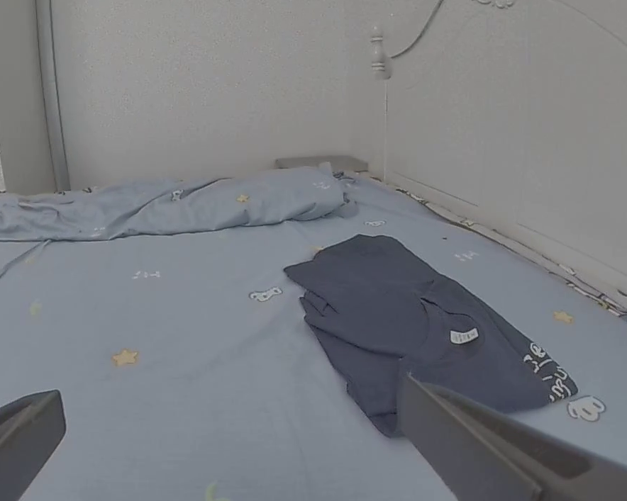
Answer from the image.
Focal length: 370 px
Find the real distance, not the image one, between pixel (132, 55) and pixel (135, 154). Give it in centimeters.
about 51 cm
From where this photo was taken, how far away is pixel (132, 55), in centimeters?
about 150 cm
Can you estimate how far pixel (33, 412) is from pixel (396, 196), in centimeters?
about 111 cm
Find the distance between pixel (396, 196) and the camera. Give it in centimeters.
about 111 cm
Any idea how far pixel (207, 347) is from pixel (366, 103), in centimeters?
about 141 cm
